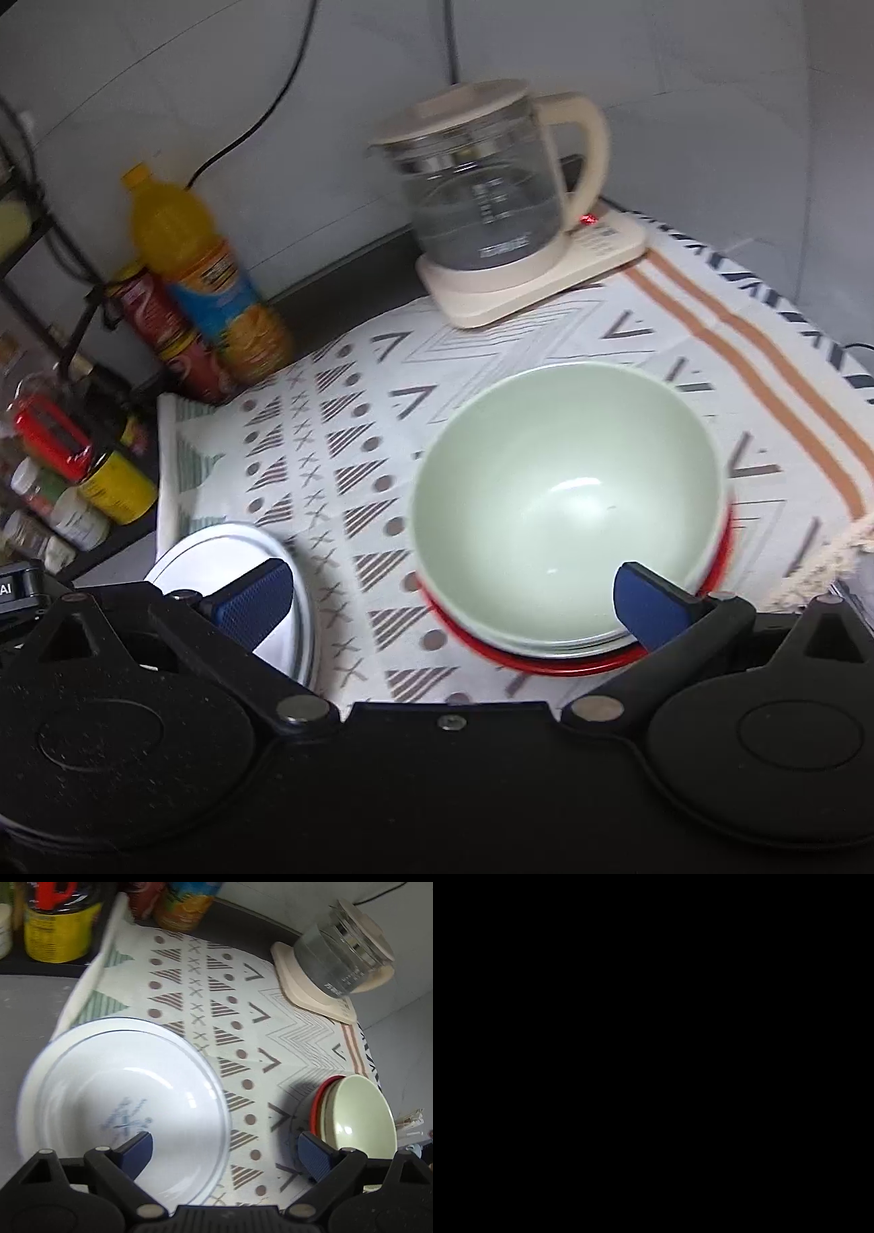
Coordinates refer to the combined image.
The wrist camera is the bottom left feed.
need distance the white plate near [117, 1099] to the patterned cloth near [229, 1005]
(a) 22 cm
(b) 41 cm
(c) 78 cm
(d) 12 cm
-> a
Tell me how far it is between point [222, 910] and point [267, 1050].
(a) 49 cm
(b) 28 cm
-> b
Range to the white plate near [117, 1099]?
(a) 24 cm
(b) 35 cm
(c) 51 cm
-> a
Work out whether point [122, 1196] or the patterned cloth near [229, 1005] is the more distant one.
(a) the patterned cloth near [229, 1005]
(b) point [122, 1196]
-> a
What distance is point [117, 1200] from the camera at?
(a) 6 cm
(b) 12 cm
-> a
